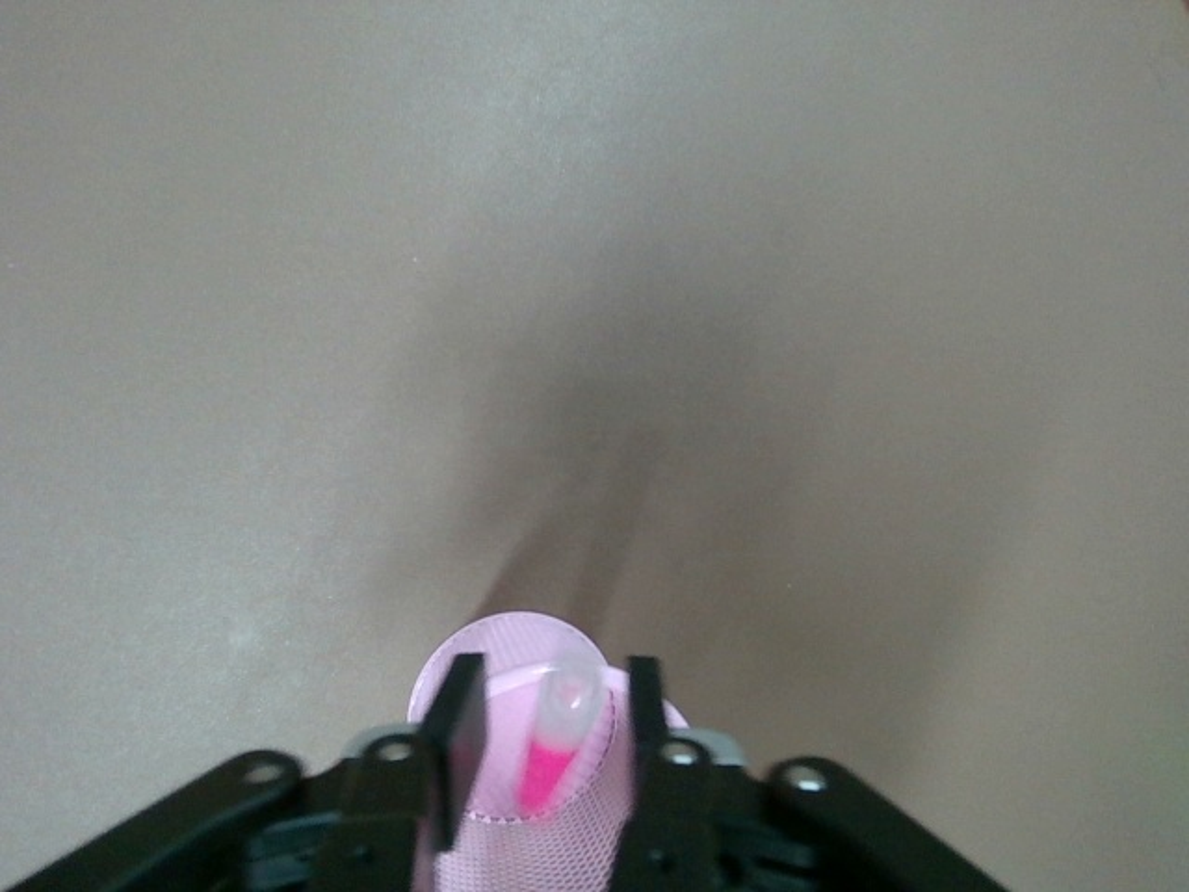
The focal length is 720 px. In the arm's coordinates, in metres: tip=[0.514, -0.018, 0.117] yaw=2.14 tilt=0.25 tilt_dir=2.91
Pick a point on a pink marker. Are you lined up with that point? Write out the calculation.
Pink marker: at (571, 697)
Where the gripper would land: (542, 696)
Error right in the picture: about 0.008 m
Error up in the picture: about -0.002 m
Picture right, in the arm's axes = (cos(yaw), sin(yaw)) = (cos(2.14), sin(2.14)) = (-0.539, 0.842)
Picture up, in the arm's axes = (-sin(yaw), cos(yaw)) = (-0.842, -0.539)
Move = error right * picture right + error up * picture up = 0.008 * (-0.539, 0.842) + (-0.002) * (-0.842, -0.539) = (-0.003, 0.008) m
Target = tip + move = (0.514, -0.018) + (-0.003, 0.008) = (0.511, -0.010) m
Distance to move = sqrt((-0.003)^2 + 0.008^2) = 0.009 m
Lined up (within 0.02 m)? 0.009 < 0.02, so yes
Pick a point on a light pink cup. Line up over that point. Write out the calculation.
Light pink cup: at (560, 850)
Where the gripper would land: (542, 696)
Error right in the picture: about 0.005 m
Error up in the picture: about -0.044 m
Picture right, in the arm's axes = (cos(yaw), sin(yaw)) = (cos(2.14), sin(2.14)) = (-0.539, 0.842)
Picture up, in the arm's axes = (-sin(yaw), cos(yaw)) = (-0.842, -0.539)
Move = error right * picture right + error up * picture up = 0.005 * (-0.539, 0.842) + (-0.044) * (-0.842, -0.539) = (0.034, 0.028) m
Target = tip + move = (0.514, -0.018) + (0.034, 0.028) = (0.548, 0.010) m
Distance to move = sqrt(0.034^2 + 0.028^2) = 0.044 m
Lined up already (within 0.02 m)? 0.044 >= 0.02, so no
